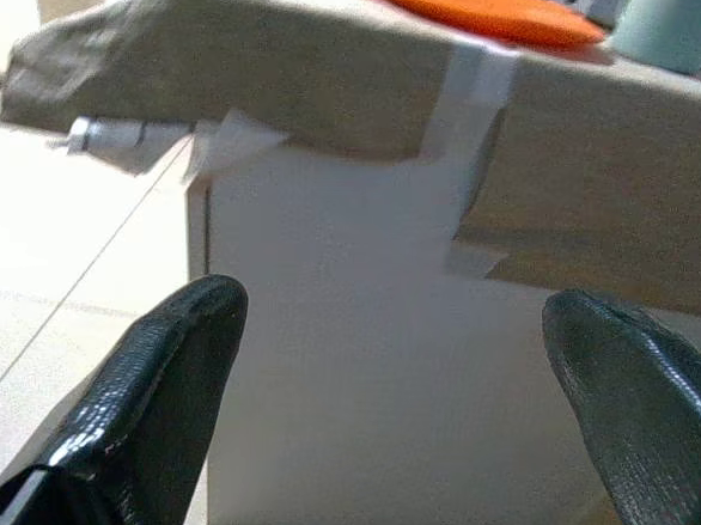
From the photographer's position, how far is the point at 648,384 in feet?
0.231

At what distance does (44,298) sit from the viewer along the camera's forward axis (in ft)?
3.778

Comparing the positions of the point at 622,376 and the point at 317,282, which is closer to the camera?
the point at 622,376

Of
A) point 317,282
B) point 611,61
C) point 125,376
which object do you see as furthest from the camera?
point 317,282

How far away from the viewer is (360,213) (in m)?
0.425

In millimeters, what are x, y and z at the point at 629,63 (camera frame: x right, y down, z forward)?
(236, -168, 403)

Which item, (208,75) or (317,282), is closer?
(208,75)

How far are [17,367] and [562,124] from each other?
1105 mm

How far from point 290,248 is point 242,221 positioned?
5.0 cm

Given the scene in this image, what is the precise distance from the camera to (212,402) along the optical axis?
8.4 centimetres

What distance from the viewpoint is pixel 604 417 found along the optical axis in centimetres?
8.2

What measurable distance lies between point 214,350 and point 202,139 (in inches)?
12.22

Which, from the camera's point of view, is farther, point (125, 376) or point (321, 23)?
point (321, 23)

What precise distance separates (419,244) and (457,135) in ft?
0.367

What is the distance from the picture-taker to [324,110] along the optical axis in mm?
348

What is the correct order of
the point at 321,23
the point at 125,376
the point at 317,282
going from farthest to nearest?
the point at 317,282 > the point at 321,23 > the point at 125,376

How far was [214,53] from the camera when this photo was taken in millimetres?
326

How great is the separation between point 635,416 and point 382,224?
0.363m

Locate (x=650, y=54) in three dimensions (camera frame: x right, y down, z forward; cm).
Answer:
(25.9, -18.0, 41.1)

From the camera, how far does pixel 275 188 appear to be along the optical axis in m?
0.415

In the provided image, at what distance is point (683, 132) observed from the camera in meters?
0.354

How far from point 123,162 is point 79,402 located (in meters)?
0.324

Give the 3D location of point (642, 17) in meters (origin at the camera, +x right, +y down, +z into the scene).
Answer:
(0.252, -0.212, 0.411)
